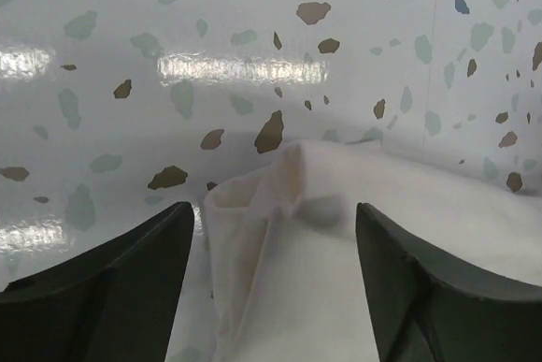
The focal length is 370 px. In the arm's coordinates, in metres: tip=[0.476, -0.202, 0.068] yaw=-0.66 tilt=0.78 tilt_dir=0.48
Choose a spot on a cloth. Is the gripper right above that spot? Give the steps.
Cloth: at (290, 296)
Going straight down, the gripper lands at: (258, 197)
Error right in the picture ≈ 0.011 m
Error up in the picture ≈ -0.045 m
Picture right, in the arm's axes = (cos(yaw), sin(yaw)) = (cos(-0.66), sin(-0.66)) = (0.790, -0.613)
Picture up, in the arm's axes = (-sin(yaw), cos(yaw)) = (0.613, 0.790)
Move = error right × picture right + error up × picture up = 0.011 × (0.790, -0.613) + (-0.045) × (0.613, 0.790) = (-0.019, -0.042) m
Target = tip + move = (0.476, -0.202) + (-0.019, -0.042) = (0.457, -0.244) m
Length of the move = √((-0.019)² + (-0.042)²) = 0.046 m
Lined up (within 0.02 m)? 0.046 ≥ 0.02, so no
